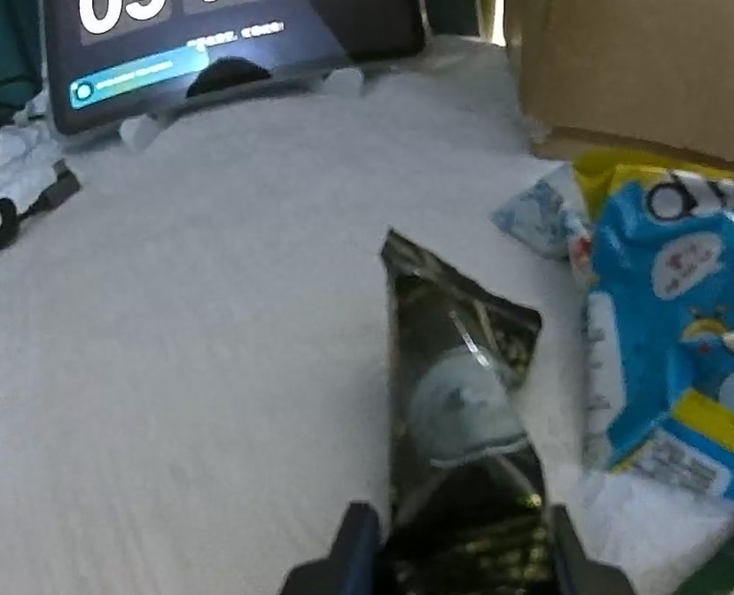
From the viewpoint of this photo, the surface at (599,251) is 14.8 cm away.
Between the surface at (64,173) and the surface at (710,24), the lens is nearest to the surface at (710,24).
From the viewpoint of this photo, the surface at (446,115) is 29.0 cm away.
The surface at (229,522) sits 13.0 cm from the camera.
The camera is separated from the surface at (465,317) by 12.3 cm.
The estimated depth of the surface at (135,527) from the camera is 13.0 cm.
